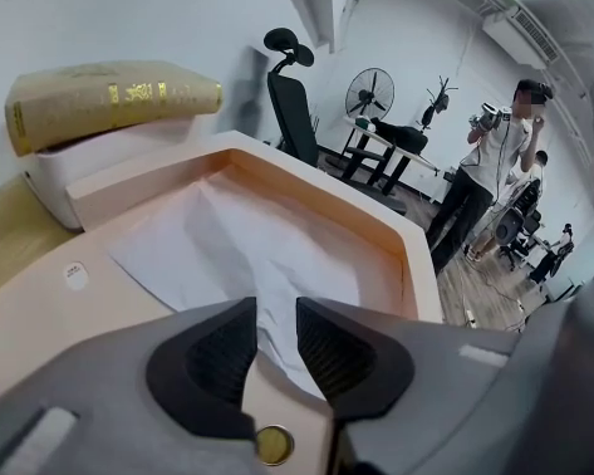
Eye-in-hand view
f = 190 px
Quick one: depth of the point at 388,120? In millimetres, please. 2437
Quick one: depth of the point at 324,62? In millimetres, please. 1886
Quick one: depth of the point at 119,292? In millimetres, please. 120
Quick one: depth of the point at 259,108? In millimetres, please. 908
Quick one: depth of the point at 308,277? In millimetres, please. 186
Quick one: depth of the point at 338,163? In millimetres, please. 2745
